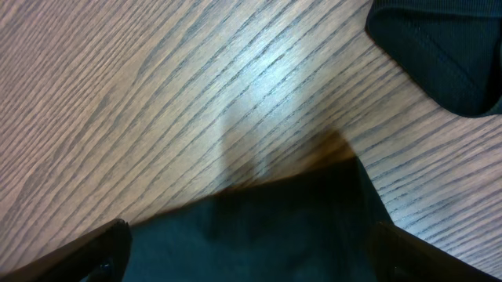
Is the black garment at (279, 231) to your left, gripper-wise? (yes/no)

No

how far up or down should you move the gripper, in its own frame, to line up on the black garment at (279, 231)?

Down: 6 centimeters

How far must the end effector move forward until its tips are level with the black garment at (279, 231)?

Around 6 centimeters

